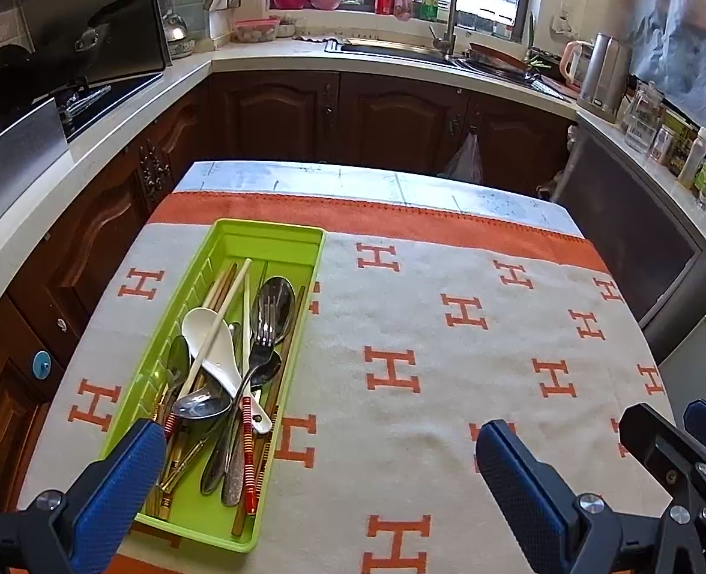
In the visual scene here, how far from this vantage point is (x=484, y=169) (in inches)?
42.17

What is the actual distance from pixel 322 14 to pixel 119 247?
47.40 inches

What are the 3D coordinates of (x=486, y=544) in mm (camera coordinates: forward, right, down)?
(214, 106, 188)

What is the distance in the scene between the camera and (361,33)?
1210mm

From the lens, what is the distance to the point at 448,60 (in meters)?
1.087

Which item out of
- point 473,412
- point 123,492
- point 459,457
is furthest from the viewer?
point 473,412

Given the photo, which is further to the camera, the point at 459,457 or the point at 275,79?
the point at 275,79

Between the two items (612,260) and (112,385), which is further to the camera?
(612,260)

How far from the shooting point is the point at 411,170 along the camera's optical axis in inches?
42.59

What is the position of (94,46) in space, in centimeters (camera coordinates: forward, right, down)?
(47.1, -47.8, -48.9)

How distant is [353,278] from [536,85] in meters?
1.132

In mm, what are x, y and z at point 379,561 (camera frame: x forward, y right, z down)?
(203, 23, 187)

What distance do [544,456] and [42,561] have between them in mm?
341

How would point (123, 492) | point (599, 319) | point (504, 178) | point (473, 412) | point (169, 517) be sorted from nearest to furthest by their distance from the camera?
point (123, 492) < point (169, 517) < point (473, 412) < point (599, 319) < point (504, 178)

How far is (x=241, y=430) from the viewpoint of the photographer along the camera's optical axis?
0.795ft

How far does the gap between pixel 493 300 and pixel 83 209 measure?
1.813 ft

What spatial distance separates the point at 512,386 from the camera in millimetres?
318

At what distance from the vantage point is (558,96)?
3.208 feet

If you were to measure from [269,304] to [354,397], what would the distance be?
0.363 ft

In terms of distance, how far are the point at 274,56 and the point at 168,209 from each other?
0.623m

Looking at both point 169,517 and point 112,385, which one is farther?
point 112,385

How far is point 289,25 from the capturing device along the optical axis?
109.6 cm

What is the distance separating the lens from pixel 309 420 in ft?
0.906
